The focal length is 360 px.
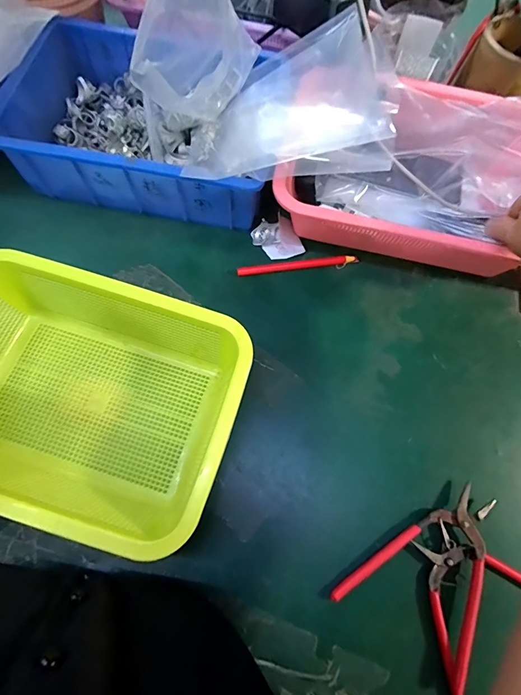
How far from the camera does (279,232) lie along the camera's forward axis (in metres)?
0.429

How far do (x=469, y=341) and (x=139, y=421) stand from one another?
0.363 metres

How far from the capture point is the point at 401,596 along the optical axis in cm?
31.5

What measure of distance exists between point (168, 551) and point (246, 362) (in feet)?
0.488

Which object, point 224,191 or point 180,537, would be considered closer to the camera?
point 180,537

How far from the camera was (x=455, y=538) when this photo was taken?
1.080 feet

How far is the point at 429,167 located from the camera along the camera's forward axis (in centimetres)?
38.7

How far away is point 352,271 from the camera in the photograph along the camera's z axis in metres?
0.430

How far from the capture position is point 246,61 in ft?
1.367

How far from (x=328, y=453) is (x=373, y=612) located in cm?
13.4

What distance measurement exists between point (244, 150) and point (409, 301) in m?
0.243

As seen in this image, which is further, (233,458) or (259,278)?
(259,278)

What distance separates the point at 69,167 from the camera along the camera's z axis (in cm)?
39.0

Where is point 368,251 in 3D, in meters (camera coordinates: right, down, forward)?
(0.129, -0.115, 0.436)

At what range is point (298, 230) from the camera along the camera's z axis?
0.432m

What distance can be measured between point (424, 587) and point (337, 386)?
190 mm

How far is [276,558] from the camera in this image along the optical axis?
0.322 metres

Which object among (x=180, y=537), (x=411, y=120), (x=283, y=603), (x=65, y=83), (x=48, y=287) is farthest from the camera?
(x=65, y=83)

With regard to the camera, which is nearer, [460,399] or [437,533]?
[437,533]

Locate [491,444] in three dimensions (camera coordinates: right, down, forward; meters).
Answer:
(0.233, 0.098, 0.368)

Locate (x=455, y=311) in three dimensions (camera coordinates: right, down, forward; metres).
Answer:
(0.225, -0.041, 0.420)

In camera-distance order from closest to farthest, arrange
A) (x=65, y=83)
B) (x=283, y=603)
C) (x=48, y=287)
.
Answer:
1. (x=283, y=603)
2. (x=48, y=287)
3. (x=65, y=83)

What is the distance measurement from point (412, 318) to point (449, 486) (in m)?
0.177
